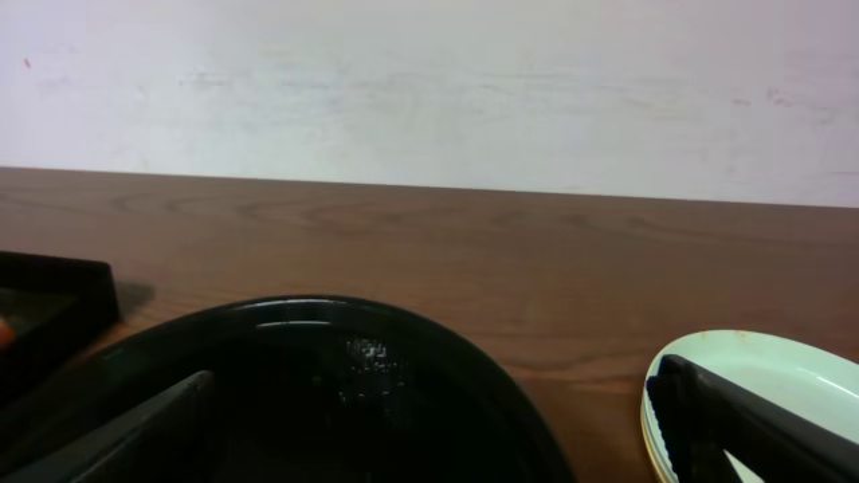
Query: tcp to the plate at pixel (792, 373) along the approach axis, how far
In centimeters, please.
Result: 16.7
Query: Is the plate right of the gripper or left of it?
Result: right
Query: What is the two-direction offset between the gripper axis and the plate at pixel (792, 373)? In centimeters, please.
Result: right 25.7, down 14.1
